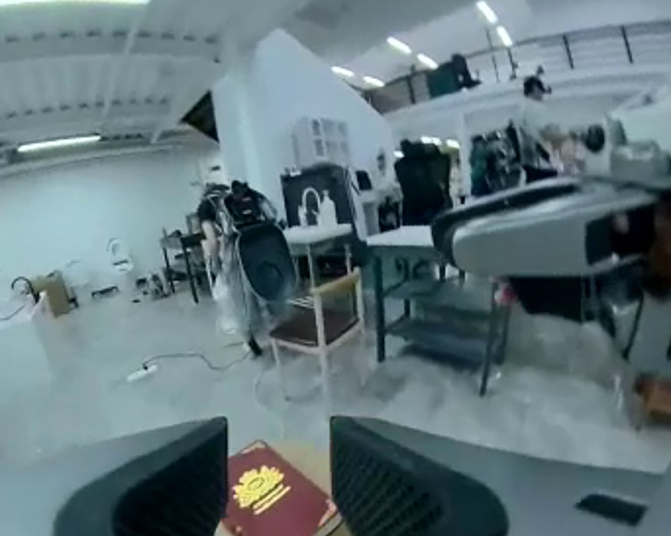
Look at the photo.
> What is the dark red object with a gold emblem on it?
It looks like a book or booklet with a dark red cover.
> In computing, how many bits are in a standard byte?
Eight bits
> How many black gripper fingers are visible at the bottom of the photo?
Two
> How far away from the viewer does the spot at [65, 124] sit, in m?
2.68 m.
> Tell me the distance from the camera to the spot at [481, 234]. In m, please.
0.14 m.
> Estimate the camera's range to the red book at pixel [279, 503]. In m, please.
0.46 m.
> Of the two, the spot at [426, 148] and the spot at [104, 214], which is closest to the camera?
The spot at [426, 148].
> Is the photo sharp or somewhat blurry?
Somewhat blurry
